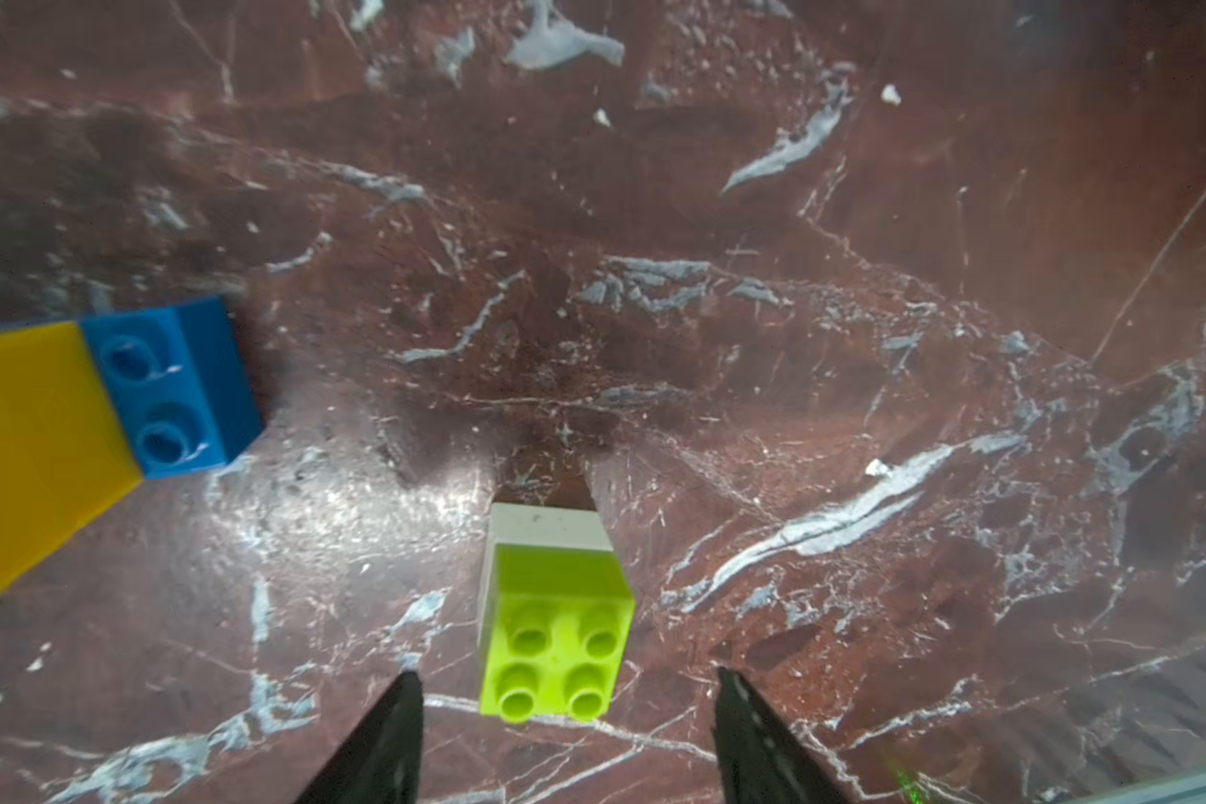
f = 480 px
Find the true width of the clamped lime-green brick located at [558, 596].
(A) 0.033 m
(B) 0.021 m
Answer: A
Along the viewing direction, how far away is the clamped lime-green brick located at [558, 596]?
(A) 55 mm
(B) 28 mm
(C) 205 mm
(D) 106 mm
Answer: D
